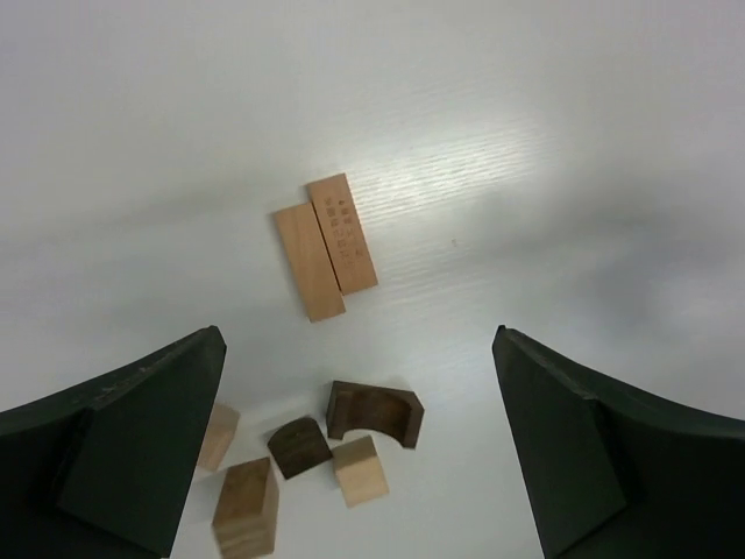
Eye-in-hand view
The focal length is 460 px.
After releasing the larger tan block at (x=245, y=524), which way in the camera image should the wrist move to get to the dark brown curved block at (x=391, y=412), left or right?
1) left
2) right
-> 2
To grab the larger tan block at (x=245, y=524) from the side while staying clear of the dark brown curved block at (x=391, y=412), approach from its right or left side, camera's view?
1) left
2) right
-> 1
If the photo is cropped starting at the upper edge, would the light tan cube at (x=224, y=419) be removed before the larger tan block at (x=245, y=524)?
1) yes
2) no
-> 1
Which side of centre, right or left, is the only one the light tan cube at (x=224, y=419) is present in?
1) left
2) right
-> 1
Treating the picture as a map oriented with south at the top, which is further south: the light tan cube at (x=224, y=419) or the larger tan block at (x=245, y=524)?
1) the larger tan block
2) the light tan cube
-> 2
